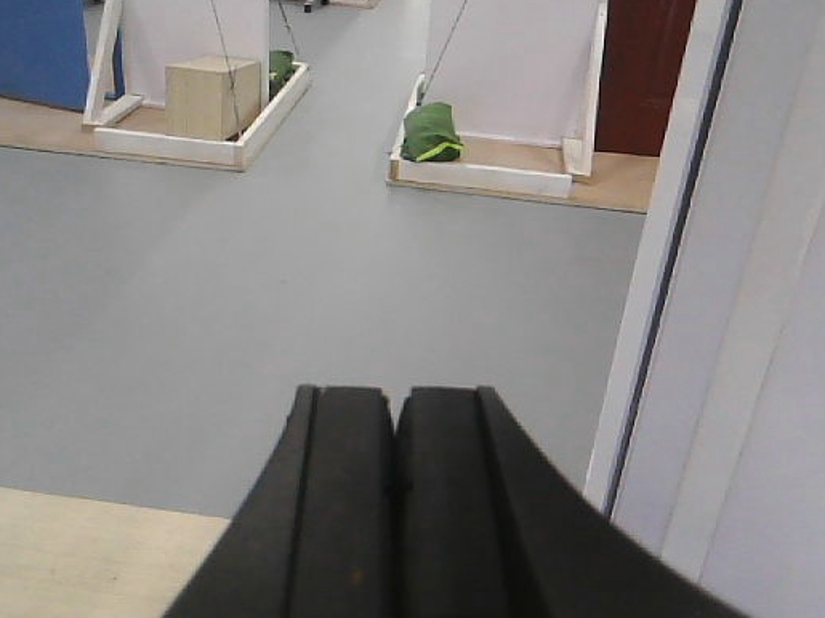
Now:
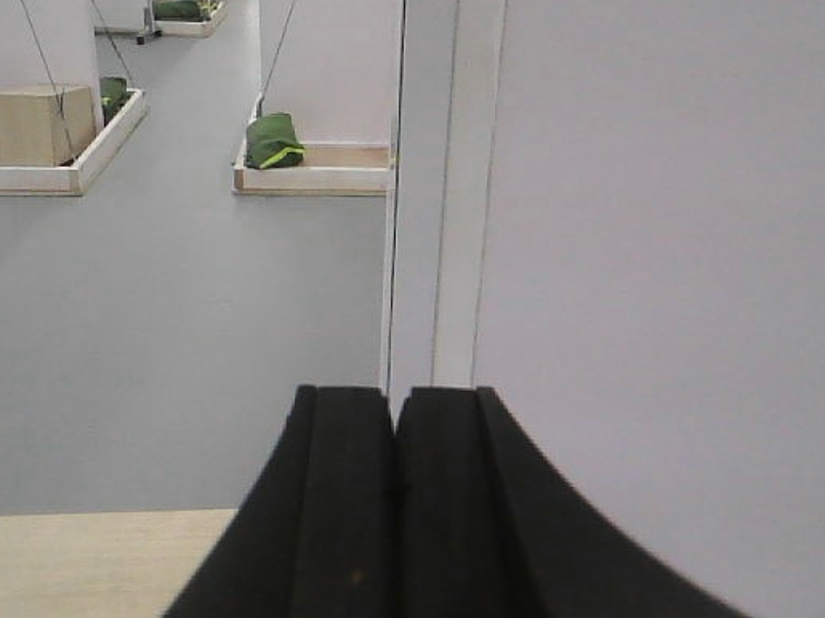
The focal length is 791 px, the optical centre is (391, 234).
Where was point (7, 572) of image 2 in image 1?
[152, 571]
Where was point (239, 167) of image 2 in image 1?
[395, 157]
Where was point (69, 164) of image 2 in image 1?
[235, 139]
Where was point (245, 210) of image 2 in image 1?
[398, 204]
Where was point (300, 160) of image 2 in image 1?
[456, 156]
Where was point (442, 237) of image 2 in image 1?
[696, 433]
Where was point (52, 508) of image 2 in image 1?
[197, 507]
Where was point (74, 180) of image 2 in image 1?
[238, 155]
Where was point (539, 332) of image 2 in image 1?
[795, 548]
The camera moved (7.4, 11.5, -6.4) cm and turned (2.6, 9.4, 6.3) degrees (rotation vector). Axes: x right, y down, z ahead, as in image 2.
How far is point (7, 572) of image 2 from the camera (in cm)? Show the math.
Match in image 1: (152, 571)
Lens distortion: small
With the camera's turn undone = (152, 571) rotated by (-2.6, -9.4, -6.3) degrees = (40, 672)
Shift in y = 672 - 572 = 100 px
Pixels from centre = 672 - 234 = 438 px
Depth = (focal length * move down - pixels from centre * move ahead) / shift = (791 * 11.5 - 438 * (-6.4)) / 100 = (9096.5 - (-2803.2)) / 100 = 11899.7 / 100 = 119.0 cm
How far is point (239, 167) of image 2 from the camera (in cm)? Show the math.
Match in image 1: (395, 157)
Lens distortion: small
With the camera's turn undone = (395, 157) rotated by (-2.6, -9.4, -6.3) degrees = (258, 200)
Shift in y = 200 - 167 = 33 px
Pixels from centre = 200 - 234 = -34 px
Depth = (focal length * move down - pixels from centre * move ahead) / shift = (791 * 11.5 - (-34) * (-6.4)) / 33 = (9096.5 - 217.6) / 33 = 8878.9 / 33 = 269.1 cm
